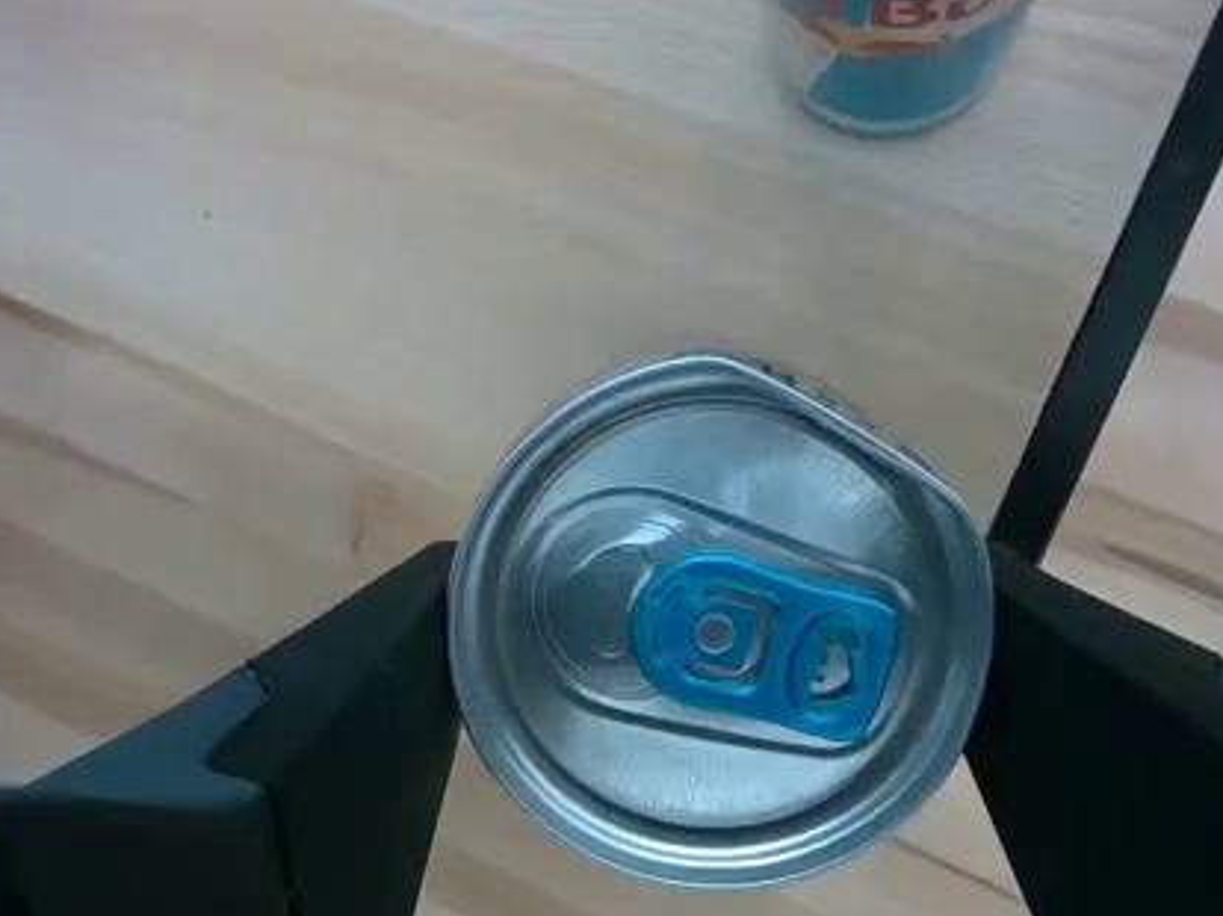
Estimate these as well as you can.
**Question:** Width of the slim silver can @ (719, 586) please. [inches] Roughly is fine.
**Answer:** 2 in

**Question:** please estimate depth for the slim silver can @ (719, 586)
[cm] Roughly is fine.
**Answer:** 9 cm

